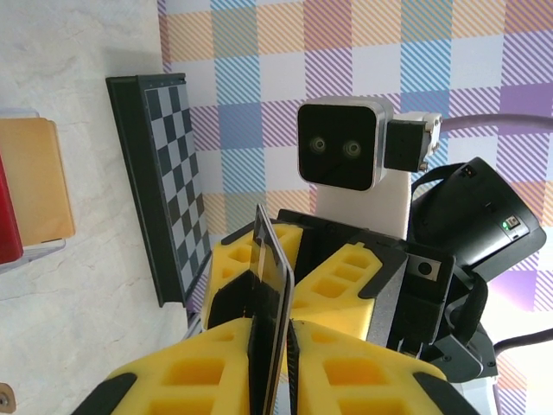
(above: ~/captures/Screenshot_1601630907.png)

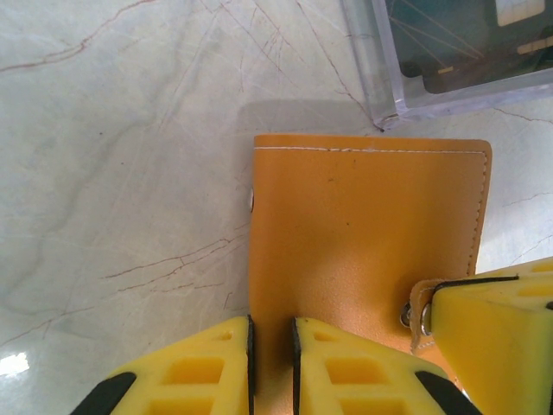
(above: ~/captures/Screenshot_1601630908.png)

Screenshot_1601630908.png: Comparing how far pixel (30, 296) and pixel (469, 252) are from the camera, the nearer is pixel (30, 296).
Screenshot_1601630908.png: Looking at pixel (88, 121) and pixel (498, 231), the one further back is pixel (498, 231).
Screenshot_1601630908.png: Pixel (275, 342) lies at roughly 87 mm from the camera.
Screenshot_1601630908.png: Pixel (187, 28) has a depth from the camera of 78 mm.
